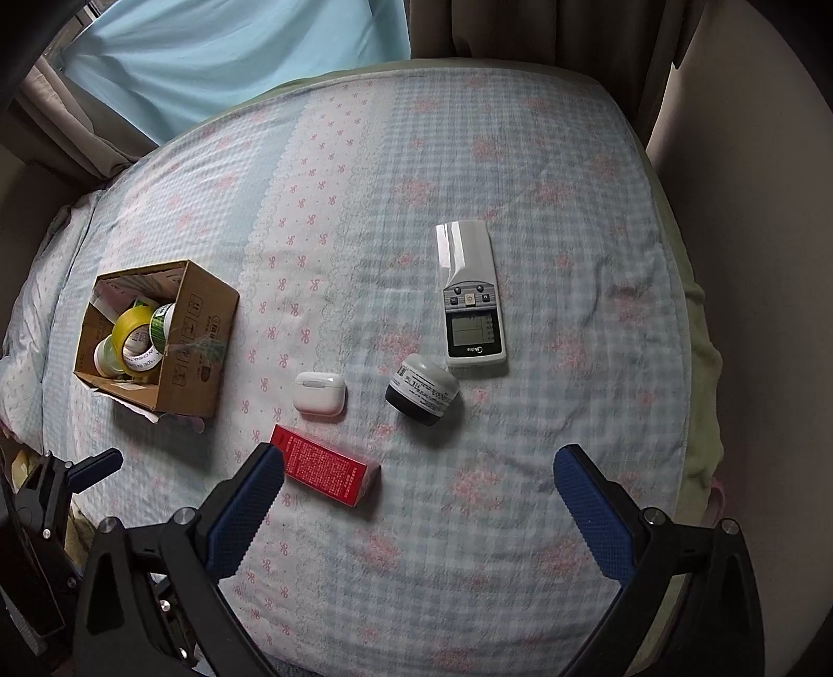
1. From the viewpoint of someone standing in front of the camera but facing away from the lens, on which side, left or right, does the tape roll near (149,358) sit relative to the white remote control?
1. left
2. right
1. left
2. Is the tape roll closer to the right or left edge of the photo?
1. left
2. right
1. left
